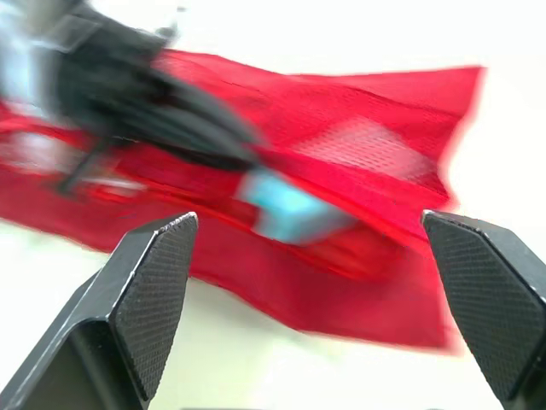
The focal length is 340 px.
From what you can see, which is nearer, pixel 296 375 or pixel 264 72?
pixel 296 375

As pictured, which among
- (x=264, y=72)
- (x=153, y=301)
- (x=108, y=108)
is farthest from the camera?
(x=264, y=72)

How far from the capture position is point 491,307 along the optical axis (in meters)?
0.07

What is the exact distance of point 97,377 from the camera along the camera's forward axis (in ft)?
0.19

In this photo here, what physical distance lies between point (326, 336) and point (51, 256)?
161 millimetres

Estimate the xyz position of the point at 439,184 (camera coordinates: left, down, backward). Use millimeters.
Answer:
(-92, -10, -181)

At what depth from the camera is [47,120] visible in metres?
0.17

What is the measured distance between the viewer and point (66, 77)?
5.80 inches

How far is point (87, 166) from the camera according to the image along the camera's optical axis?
0.16 metres

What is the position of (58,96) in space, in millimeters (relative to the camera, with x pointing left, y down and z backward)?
(99, -49, -155)

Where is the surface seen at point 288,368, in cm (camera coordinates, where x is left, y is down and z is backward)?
(-0.8, 7.6, -15.3)

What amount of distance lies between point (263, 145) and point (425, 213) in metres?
0.08

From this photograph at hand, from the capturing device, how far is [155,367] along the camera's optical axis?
0.07 m

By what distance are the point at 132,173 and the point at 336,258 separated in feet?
0.38

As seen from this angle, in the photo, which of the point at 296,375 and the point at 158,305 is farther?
the point at 296,375

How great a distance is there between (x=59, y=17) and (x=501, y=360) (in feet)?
0.61

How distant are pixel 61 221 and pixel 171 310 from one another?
146mm

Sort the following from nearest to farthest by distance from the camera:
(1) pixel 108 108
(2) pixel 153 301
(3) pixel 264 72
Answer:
(2) pixel 153 301
(1) pixel 108 108
(3) pixel 264 72

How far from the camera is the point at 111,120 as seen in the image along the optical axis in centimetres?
15.3

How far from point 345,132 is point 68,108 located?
0.472ft

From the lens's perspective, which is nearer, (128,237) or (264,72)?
(128,237)

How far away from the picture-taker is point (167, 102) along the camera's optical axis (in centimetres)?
15.3

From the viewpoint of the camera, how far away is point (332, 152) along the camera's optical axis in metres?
0.19
